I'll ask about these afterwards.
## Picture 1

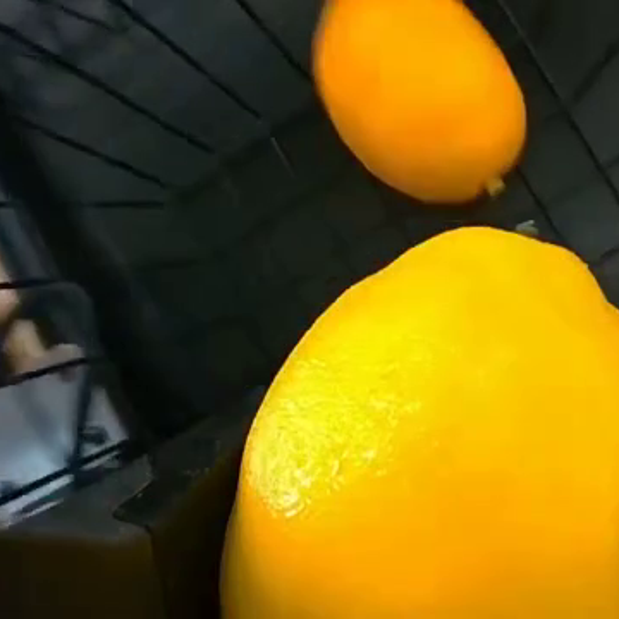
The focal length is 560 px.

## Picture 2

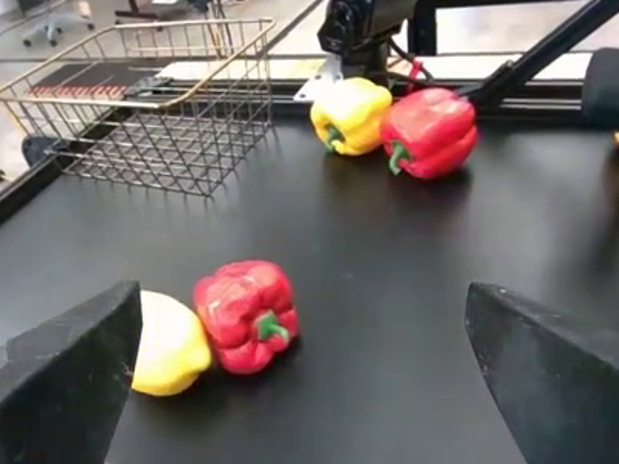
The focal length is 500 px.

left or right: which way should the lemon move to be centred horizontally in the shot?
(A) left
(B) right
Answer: (B) right
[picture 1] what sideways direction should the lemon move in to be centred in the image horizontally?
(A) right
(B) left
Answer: (B) left
